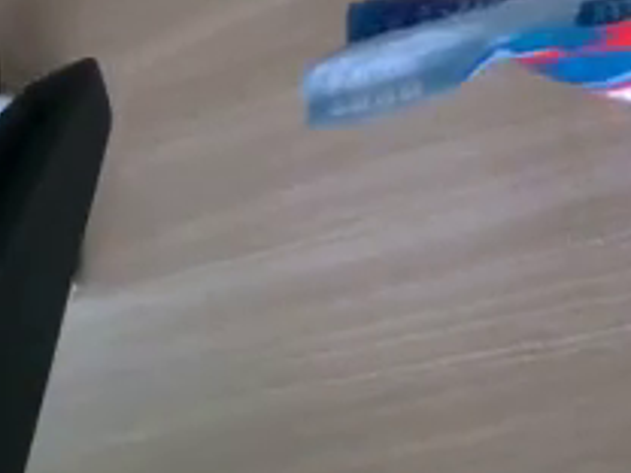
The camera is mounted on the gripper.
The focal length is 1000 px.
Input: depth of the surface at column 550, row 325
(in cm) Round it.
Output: 41 cm.
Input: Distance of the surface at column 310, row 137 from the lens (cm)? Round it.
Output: 49 cm.
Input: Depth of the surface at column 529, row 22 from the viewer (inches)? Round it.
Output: 9 in.
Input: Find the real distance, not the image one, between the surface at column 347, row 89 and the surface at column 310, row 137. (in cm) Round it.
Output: 21 cm.
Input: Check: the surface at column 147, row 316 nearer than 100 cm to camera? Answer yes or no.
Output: Yes.
